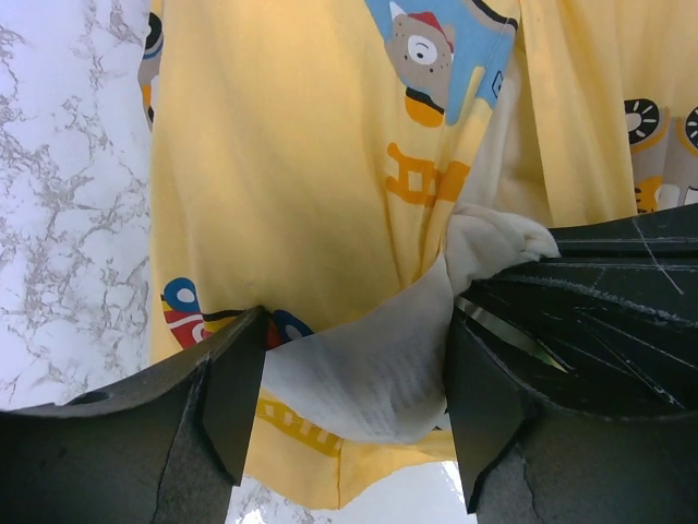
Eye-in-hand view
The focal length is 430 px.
Q1. Check: the surface at [432, 500] nearer than 0.44 m to camera? Reply YES or NO.
A1. YES

Q2. The surface at [514, 452]: less than 0.042 m from camera? Reply YES or NO.
A2. NO

Q3. Compute the depth of the surface at [278, 308] in camera coordinates. Answer in metres. Round it.
A3. The camera is 0.14 m from the surface at [278, 308].

Q4. From the camera's point of view, is the surface at [417, 350] or the surface at [113, 112] farther away?
A4. The more distant is the surface at [113, 112].

